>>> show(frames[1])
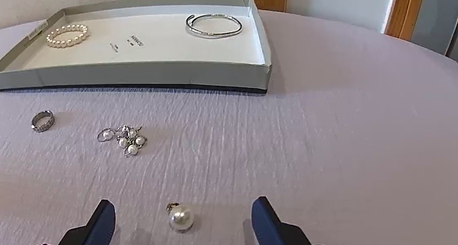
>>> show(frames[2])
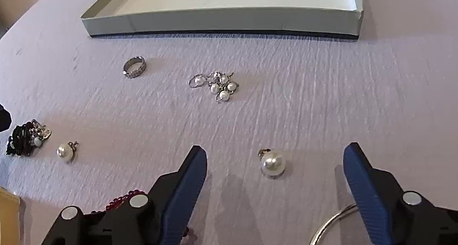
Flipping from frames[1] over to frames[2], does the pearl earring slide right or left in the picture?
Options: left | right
right
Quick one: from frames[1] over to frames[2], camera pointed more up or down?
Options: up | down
down
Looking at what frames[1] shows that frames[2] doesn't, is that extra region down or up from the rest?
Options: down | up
up
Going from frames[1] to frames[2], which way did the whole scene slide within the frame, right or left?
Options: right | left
right
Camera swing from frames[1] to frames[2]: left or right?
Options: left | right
left
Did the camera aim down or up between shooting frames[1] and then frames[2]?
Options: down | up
down
